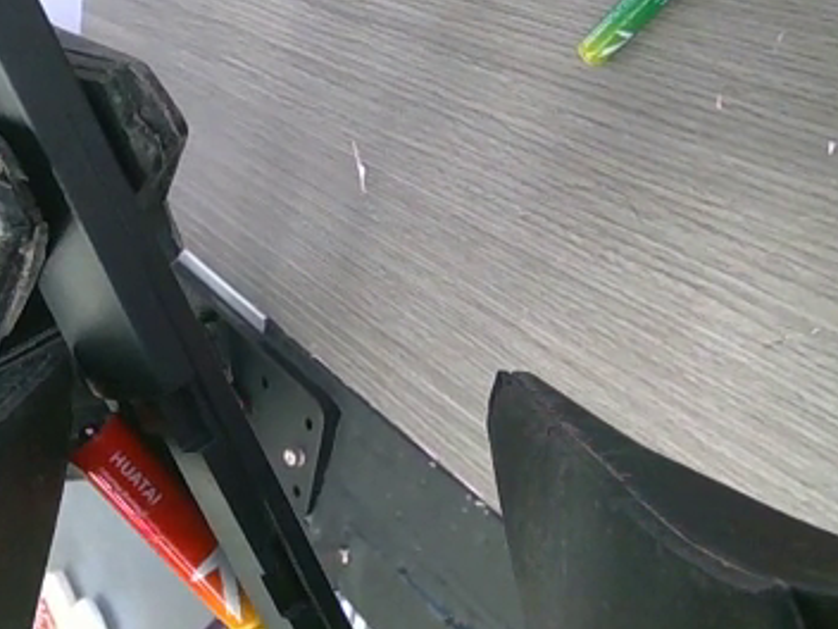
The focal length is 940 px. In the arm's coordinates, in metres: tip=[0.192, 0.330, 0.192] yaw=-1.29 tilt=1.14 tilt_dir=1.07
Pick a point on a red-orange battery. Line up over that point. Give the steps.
Red-orange battery: pixel (115, 461)
Spot straight below the gripper: (278, 383)
Offset right in the picture ≈ -0.005 m
Offset up in the picture ≈ -0.010 m
Picture right, in the arm's axes = (cos(yaw), sin(yaw)) = (cos(-1.29), sin(-1.29)) = (0.277, -0.961)
Picture up, in the arm's axes = (-sin(yaw), cos(yaw)) = (0.961, 0.277)
Move = offset right · picture right + offset up · picture up = -0.005 · (0.277, -0.961) + (-0.010) · (0.961, 0.277) = (-0.011, 0.002) m
Target = tip + move = (0.192, 0.330) + (-0.011, 0.002) = (0.181, 0.332) m
Length of the move = √((-0.011)² + 0.002²) = 0.011 m
Already lined up (within 0.02 m)? 0.011 < 0.02, so yes
